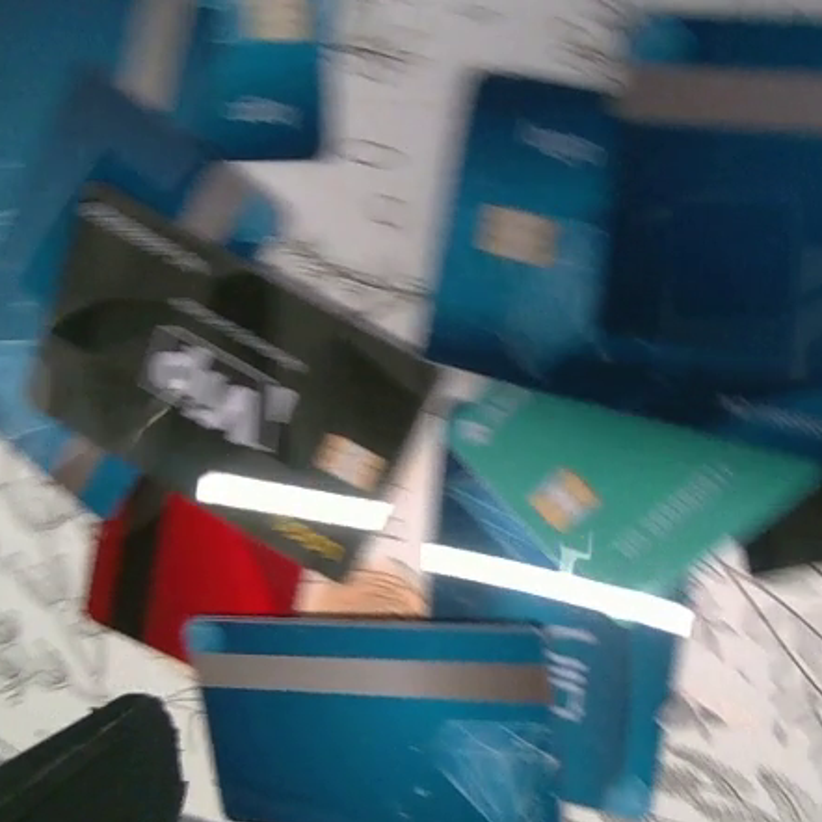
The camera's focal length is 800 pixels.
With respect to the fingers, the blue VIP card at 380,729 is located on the left.
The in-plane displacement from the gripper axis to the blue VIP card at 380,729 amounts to 3.4 cm to the left and 6.2 cm down.
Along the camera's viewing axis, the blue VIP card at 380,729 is 17.9 cm out.
